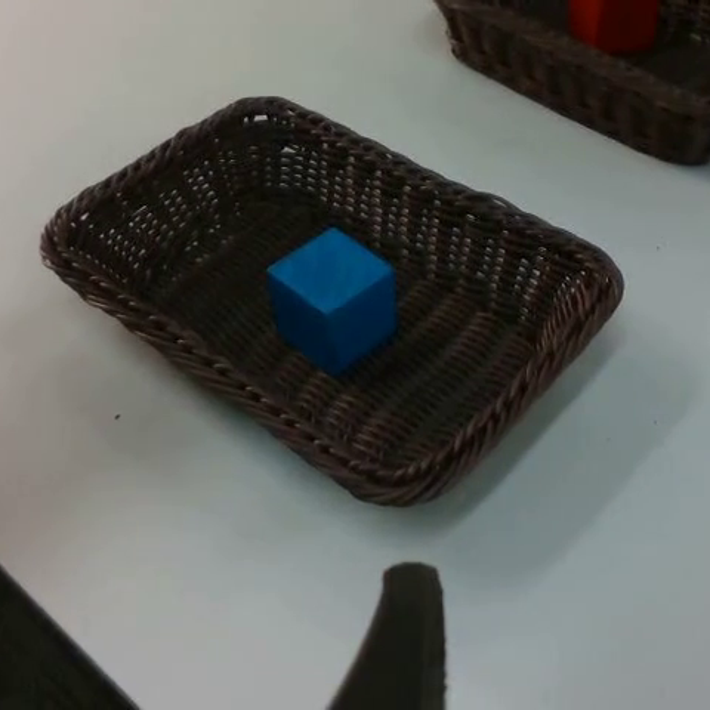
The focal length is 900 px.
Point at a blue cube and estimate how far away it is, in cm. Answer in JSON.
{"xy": [332, 287], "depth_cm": 46.9}
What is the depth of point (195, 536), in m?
0.446
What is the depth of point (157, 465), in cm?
47.6
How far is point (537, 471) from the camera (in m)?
0.461
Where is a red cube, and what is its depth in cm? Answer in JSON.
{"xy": [614, 25], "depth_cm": 65.9}
